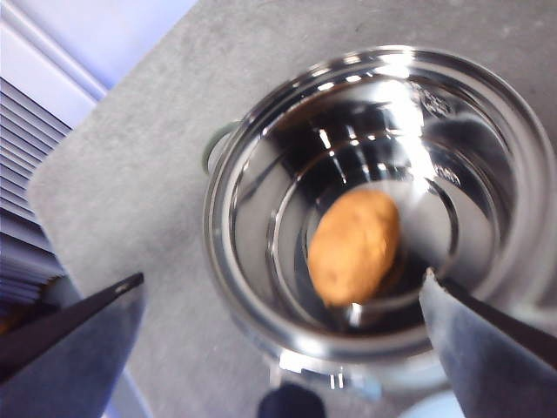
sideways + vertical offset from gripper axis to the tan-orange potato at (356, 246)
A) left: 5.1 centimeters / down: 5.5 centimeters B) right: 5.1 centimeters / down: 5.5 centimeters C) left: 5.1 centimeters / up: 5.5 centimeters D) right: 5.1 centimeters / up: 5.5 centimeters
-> B
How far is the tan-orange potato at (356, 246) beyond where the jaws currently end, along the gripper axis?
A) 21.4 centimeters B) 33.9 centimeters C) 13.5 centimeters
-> C
